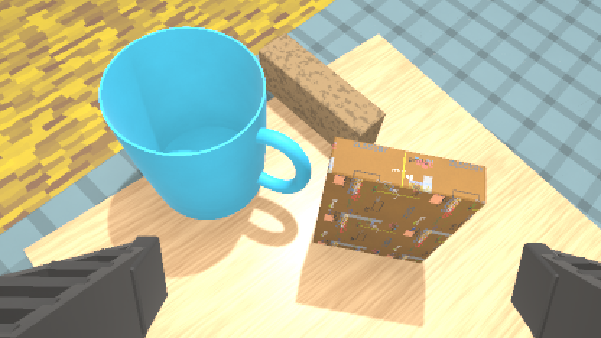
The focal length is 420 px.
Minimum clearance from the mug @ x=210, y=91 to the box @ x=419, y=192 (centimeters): 1.0
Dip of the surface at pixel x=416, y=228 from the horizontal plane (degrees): 90
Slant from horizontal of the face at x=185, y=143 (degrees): 1
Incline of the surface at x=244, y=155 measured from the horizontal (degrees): 89
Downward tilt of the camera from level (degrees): 61
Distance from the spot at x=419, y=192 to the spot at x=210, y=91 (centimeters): 17.6
